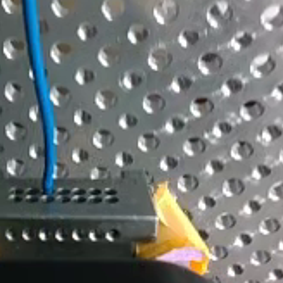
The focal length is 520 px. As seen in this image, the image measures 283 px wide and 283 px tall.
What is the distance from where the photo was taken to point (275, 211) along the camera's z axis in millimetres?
254

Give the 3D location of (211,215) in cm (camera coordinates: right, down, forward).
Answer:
(3.2, 3.4, 25.5)

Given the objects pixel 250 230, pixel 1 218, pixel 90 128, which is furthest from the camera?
pixel 250 230

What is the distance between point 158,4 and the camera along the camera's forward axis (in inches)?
7.98

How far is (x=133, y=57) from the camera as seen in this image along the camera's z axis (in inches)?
8.40

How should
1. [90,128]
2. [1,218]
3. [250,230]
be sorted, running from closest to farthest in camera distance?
[1,218] < [90,128] < [250,230]

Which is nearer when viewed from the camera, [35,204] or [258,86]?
[35,204]

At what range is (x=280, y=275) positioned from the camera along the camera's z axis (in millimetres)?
277

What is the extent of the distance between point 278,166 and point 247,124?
26 millimetres

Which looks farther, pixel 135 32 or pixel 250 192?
pixel 250 192

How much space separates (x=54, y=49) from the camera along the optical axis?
0.211 meters

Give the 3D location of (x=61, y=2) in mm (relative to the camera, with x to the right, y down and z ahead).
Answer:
(-32, -55, 204)

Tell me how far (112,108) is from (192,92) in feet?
0.110

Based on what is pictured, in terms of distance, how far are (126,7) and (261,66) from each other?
6.0 centimetres

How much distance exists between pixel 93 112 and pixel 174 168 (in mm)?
46

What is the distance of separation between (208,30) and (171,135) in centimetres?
4.9

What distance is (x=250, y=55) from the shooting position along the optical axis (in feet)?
0.704

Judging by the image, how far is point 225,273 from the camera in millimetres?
274

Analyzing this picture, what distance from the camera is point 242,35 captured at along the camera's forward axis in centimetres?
21.5

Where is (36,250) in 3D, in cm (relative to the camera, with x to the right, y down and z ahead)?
(-2.3, 2.4, 11.4)

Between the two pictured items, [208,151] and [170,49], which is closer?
[170,49]

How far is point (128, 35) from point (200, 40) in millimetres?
28

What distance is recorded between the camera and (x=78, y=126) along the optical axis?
22.9 centimetres
